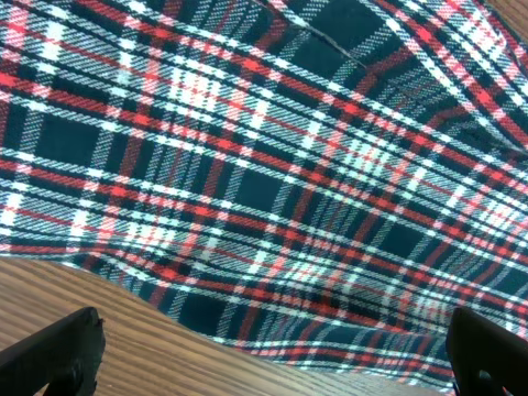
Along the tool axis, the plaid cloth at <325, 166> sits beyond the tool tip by 11.0 centimetres.
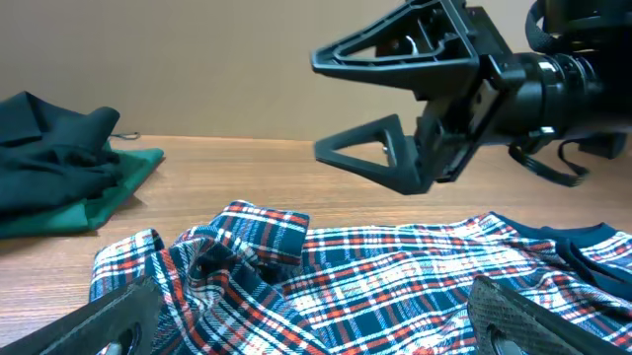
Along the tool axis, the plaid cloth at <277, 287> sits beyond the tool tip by 15.1 centimetres.
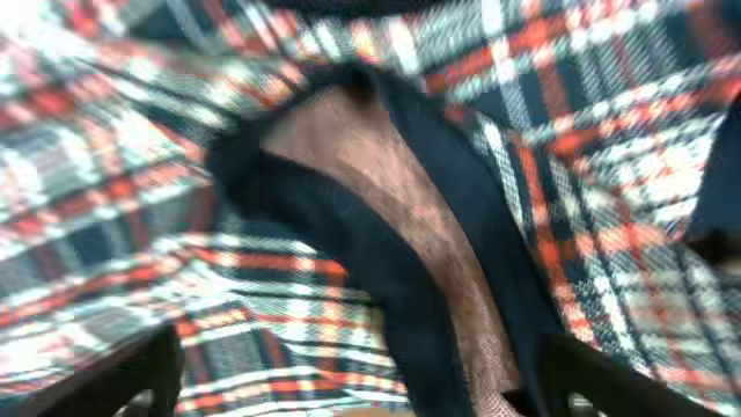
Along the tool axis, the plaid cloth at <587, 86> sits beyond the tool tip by 5.2 centimetres.
